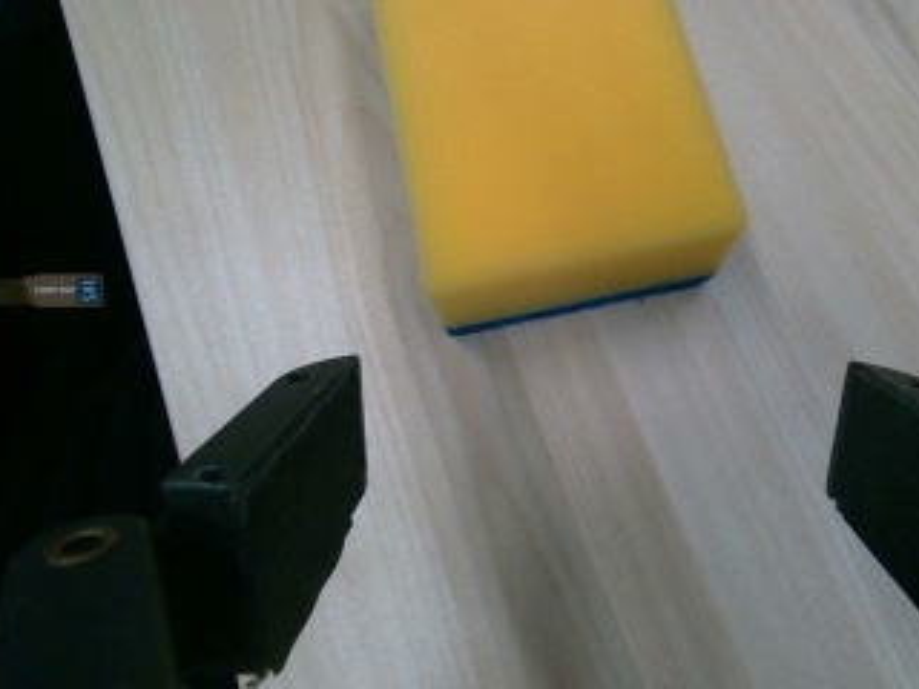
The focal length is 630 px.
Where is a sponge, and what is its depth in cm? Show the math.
Position in the image: (561, 142)
Edge pixels: (405, 169), (710, 113)
Size in the image = √((710 − 405)² + (169 − 113)²) = 310 px
Actual size ≈ 6.8 cm
Distance from the camera = focal length × actual size / size in the image = 630 × 6.8 / 310 = 13.8 cm
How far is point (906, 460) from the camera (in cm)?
7.9
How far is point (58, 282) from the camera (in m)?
0.260
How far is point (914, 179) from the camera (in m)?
0.169
